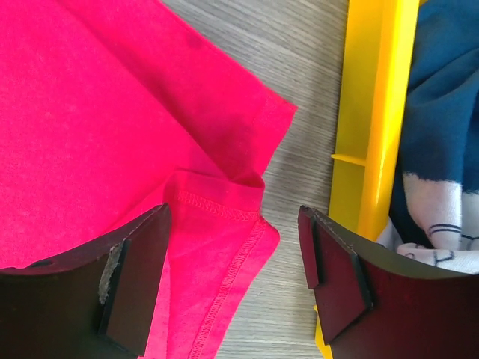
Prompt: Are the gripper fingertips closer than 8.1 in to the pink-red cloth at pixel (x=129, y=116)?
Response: Yes

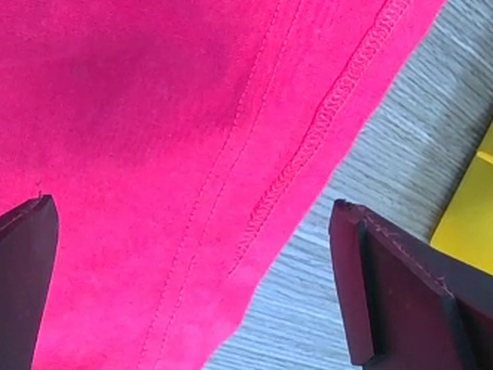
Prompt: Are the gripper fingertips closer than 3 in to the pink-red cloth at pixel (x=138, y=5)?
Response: Yes

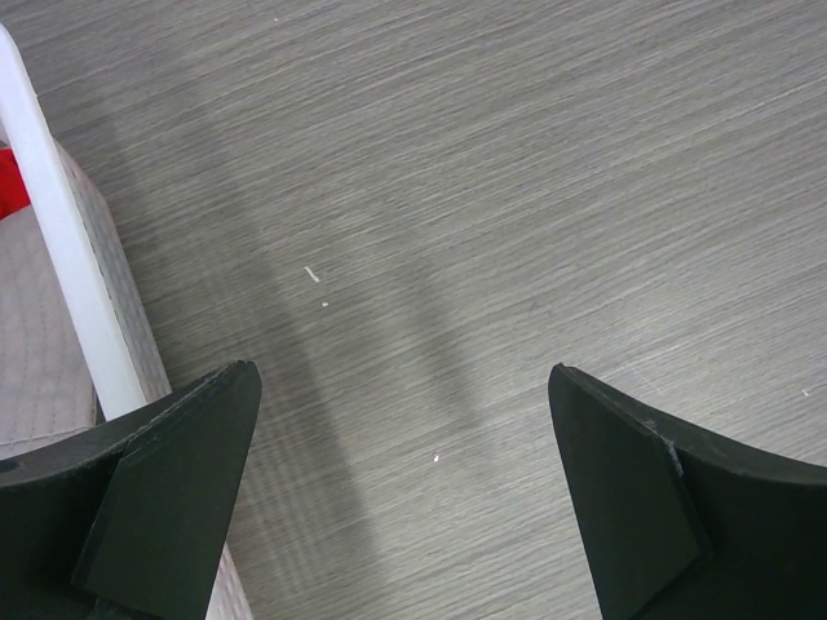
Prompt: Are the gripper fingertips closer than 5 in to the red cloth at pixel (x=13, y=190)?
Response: No

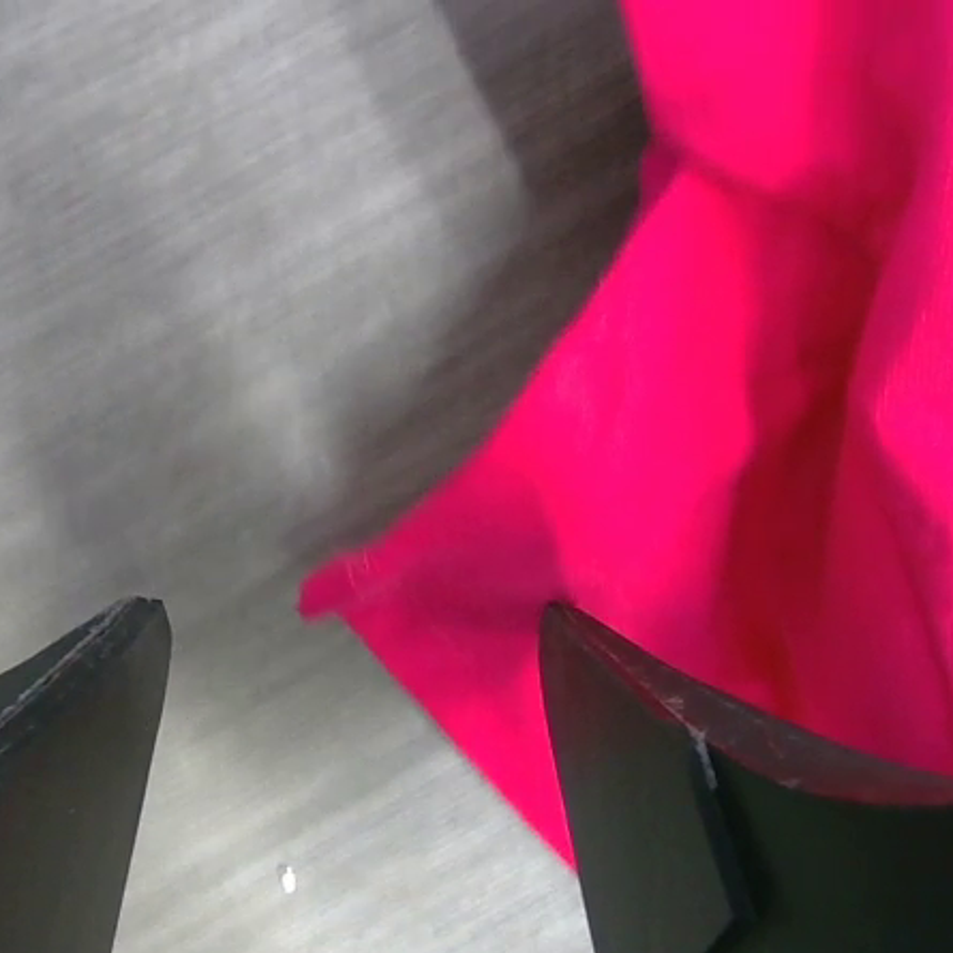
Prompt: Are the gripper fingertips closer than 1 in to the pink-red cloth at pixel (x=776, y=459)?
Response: No

